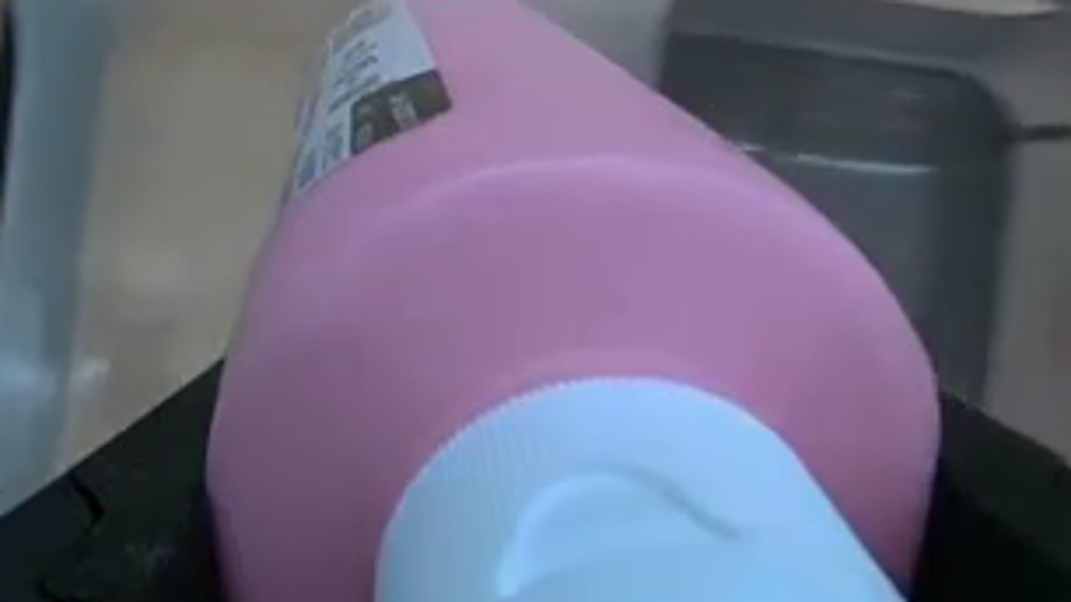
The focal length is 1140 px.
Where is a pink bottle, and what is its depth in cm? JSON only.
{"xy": [572, 425], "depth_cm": 6.4}
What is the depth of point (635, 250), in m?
0.070
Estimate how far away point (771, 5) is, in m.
0.272
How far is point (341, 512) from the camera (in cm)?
7.0
